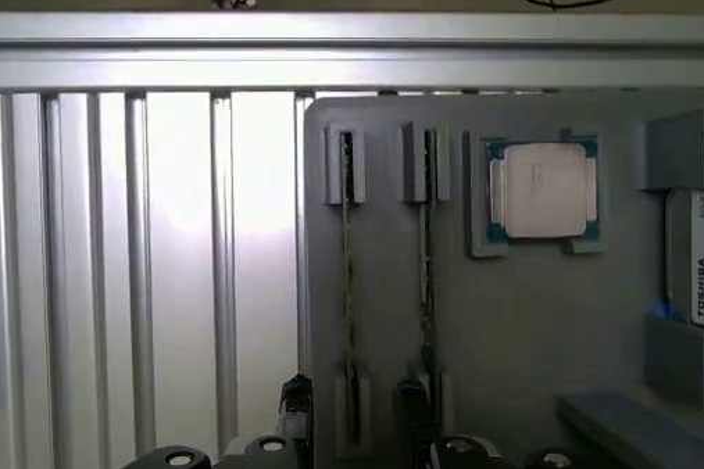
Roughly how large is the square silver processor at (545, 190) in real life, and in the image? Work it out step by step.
Physical size: about 4.8 cm
Edge pixels: (490, 190), (596, 190)
Size in the image = 596 - 490 = 106 px
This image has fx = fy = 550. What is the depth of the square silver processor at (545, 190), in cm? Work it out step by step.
Depth = focal length * physical size / size in the image = 550 * 4.8 / 106 = 24.9 cm
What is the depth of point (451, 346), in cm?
25.5
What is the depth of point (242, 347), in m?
0.259
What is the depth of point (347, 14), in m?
0.255
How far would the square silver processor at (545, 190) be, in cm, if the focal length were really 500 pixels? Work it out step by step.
Depth = focal length * physical size / size in the image = 500 * 4.8 / 106 = 22.6 cm
